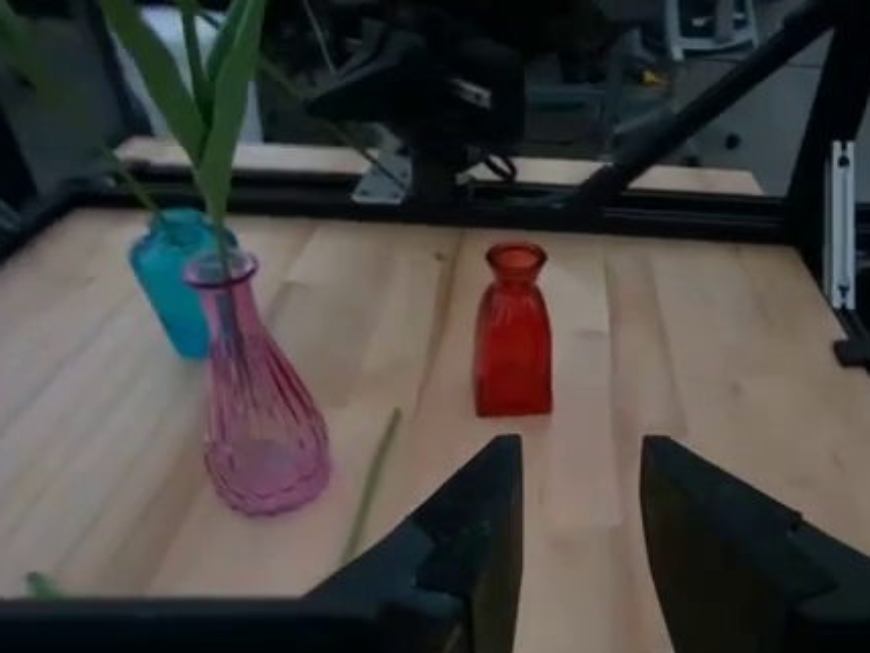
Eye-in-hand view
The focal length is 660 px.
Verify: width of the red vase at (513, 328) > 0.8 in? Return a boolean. true
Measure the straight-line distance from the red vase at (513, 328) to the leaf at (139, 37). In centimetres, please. roughly 25.0 cm
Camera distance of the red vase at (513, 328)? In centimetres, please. roughly 41.4 cm
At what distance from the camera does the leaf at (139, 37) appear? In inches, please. roughly 8.2 in
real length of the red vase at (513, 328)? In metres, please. roughly 0.114 m
